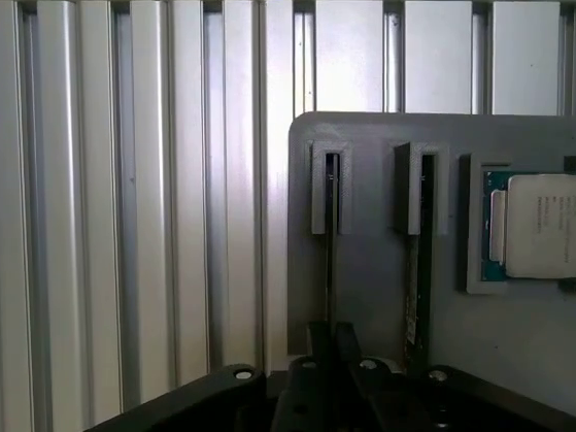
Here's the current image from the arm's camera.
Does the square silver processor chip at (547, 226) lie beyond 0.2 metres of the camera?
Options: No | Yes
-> No
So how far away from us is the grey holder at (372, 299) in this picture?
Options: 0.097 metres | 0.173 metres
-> 0.173 metres
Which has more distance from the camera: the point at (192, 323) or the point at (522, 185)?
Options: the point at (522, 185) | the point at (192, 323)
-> the point at (192, 323)
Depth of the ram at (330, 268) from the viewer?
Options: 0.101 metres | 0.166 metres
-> 0.166 metres
